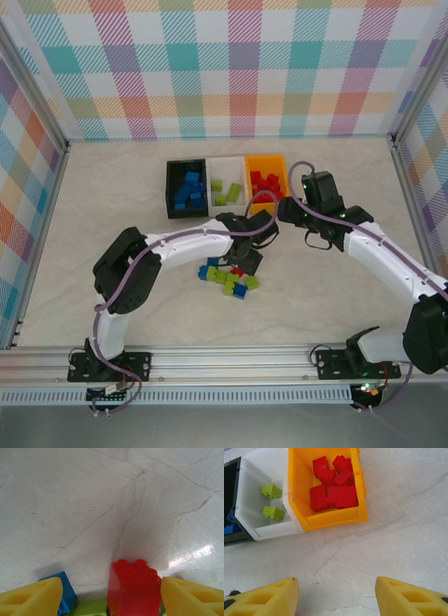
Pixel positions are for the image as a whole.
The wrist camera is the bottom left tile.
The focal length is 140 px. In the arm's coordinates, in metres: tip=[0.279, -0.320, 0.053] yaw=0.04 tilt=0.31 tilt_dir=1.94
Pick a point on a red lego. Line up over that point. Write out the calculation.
Red lego: pixel (134, 588)
Where the gripper would land: (112, 575)
Gap right in the image ≈ 0.016 m
Gap up in the image ≈ -0.003 m
Image right, in the arm's axes = (cos(yaw), sin(yaw)) = (cos(0.04), sin(0.04)) = (0.999, 0.040)
Image up, in the arm's axes = (-sin(yaw), cos(yaw)) = (-0.040, 0.999)
Move = gap right × image right + gap up × image up = 0.016 × (0.999, 0.040) + (-0.003) × (-0.040, 0.999) = (0.016, -0.002) m
Target = tip + move = (0.279, -0.320) + (0.016, -0.002) = (0.295, -0.322) m
Distance to move = √(0.016² + (-0.002)²) = 0.016 m
Lined up before moving (within 0.02 m)? 0.016 < 0.02, so yes
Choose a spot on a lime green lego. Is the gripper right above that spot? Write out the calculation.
Lime green lego: pixel (89, 608)
Where the gripper would land: (112, 575)
Gap right in the image ≈ -0.023 m
Gap up in the image ≈ -0.040 m
Image right, in the arm's axes = (cos(yaw), sin(yaw)) = (cos(0.04), sin(0.04)) = (0.999, 0.040)
Image up, in the arm's axes = (-sin(yaw), cos(yaw)) = (-0.040, 0.999)
Move = gap right × image right + gap up × image up = -0.023 × (0.999, 0.040) + (-0.040) × (-0.040, 0.999) = (-0.021, -0.041) m
Target = tip + move = (0.279, -0.320) + (-0.021, -0.041) = (0.258, -0.361) m
Distance to move = √((-0.021)² + (-0.041)²) = 0.046 m
Lined up (within 0.02 m)? 0.046 ≥ 0.02, so no
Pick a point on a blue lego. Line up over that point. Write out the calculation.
Blue lego: pixel (66, 591)
Where the gripper would land: (112, 575)
Gap right in the image ≈ -0.044 m
Gap up in the image ≈ -0.025 m
Image right, in the arm's axes = (cos(yaw), sin(yaw)) = (cos(0.04), sin(0.04)) = (0.999, 0.040)
Image up, in the arm's axes = (-sin(yaw), cos(yaw)) = (-0.040, 0.999)
Move = gap right × image right + gap up × image up = -0.044 × (0.999, 0.040) + (-0.025) × (-0.040, 0.999) = (-0.043, -0.027) m
Target = tip + move = (0.279, -0.320) + (-0.043, -0.027) = (0.236, -0.347) m
Distance to move = √((-0.043)² + (-0.027)²) = 0.051 m
Lined up before moving (within 0.02 m)? 0.051 ≥ 0.02, so no
